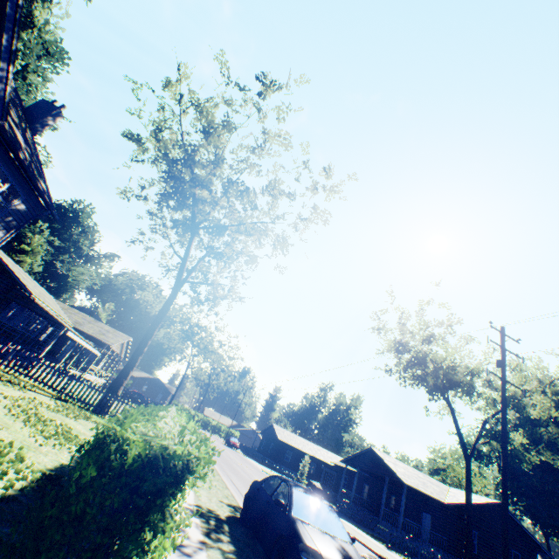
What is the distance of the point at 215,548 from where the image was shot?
5582 mm

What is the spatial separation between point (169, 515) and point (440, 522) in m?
34.6

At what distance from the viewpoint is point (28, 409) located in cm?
921

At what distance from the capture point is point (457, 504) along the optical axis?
2525cm

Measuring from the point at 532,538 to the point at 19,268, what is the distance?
5449cm

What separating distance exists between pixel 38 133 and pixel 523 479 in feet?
183

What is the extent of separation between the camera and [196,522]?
644 cm

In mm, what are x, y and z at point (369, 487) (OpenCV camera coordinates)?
(11361, 26179, 35125)

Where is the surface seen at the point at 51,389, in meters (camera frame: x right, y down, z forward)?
(-13.05, 6.34, 16.03)

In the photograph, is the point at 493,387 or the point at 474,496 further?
the point at 474,496

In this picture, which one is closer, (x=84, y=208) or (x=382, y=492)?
(x=382, y=492)

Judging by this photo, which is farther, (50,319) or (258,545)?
(50,319)

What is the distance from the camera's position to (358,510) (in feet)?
89.0

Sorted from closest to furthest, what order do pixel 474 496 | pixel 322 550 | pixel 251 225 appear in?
1. pixel 322 550
2. pixel 251 225
3. pixel 474 496

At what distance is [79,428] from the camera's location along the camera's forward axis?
408 inches

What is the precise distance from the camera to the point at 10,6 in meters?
7.51

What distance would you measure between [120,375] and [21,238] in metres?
49.6

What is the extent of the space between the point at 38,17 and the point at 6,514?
160 ft

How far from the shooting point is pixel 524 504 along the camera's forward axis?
34.4 metres

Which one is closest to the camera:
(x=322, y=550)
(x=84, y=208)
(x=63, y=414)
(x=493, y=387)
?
(x=322, y=550)

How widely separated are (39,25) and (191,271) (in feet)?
120

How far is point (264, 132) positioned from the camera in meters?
18.2

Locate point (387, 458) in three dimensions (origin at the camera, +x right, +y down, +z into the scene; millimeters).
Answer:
(11265, 18653, 29188)
